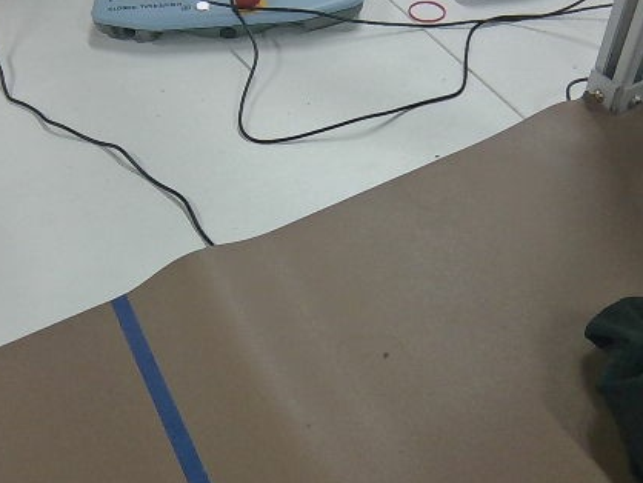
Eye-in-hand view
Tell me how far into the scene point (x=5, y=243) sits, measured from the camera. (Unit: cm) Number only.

61

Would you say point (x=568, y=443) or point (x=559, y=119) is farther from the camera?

point (x=559, y=119)

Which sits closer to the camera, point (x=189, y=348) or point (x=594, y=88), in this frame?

point (x=189, y=348)

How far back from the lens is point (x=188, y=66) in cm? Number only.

76

